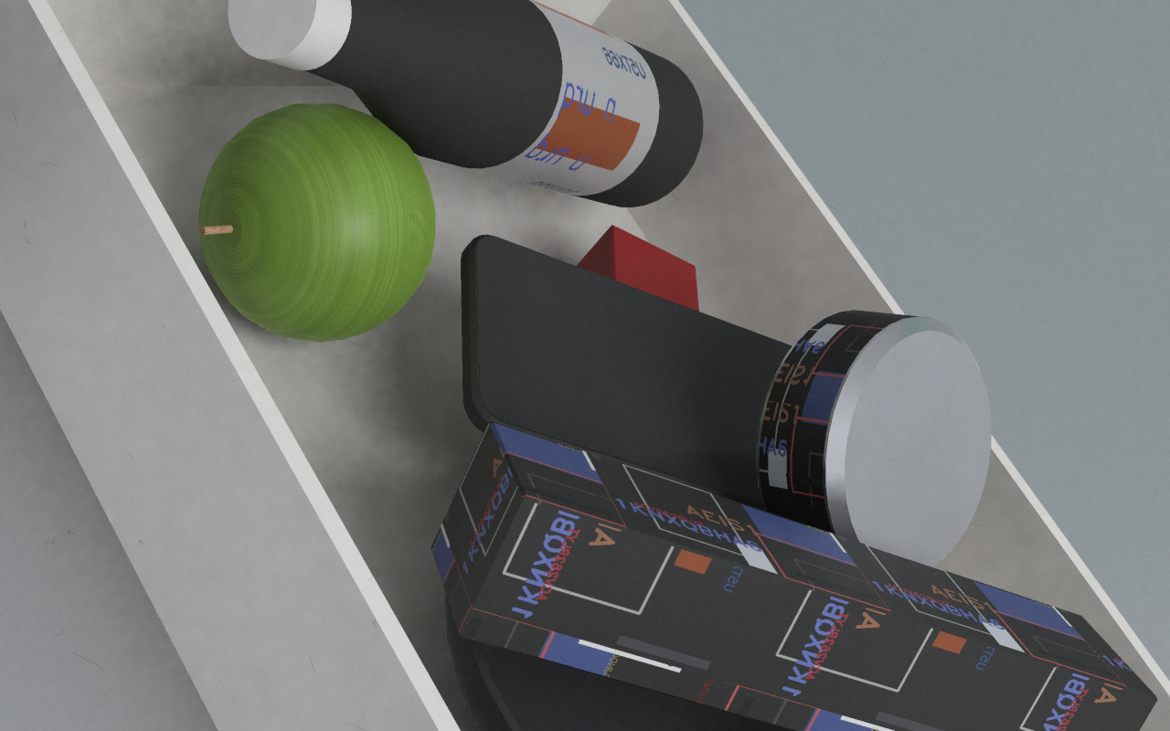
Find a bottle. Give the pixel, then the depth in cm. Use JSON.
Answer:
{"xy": [496, 88], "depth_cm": 58.6}

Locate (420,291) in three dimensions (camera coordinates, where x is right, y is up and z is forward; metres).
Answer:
(-0.057, 0.026, 0.663)

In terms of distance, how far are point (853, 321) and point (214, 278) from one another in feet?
0.65

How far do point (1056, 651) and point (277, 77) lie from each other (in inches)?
13.35

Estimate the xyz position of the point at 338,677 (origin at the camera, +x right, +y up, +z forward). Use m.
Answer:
(-0.061, -0.077, 0.467)

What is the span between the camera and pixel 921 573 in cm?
56.1

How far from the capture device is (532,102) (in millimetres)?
600

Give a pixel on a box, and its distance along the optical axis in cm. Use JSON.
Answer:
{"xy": [754, 607], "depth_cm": 50.6}

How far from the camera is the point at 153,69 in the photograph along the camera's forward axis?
642 mm

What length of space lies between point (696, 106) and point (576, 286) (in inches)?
4.91

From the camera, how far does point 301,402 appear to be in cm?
59.4

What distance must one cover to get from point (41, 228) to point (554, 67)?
0.17 metres

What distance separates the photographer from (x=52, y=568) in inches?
19.86

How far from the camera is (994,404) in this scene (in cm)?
85.3

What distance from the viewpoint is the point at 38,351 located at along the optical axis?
1.770ft

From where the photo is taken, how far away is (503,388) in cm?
57.6

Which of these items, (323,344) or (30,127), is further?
(323,344)

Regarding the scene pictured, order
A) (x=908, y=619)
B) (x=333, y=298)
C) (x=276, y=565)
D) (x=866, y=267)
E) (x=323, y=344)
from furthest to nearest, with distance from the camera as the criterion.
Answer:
(x=866, y=267)
(x=323, y=344)
(x=333, y=298)
(x=908, y=619)
(x=276, y=565)

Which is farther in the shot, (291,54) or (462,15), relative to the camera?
(462,15)
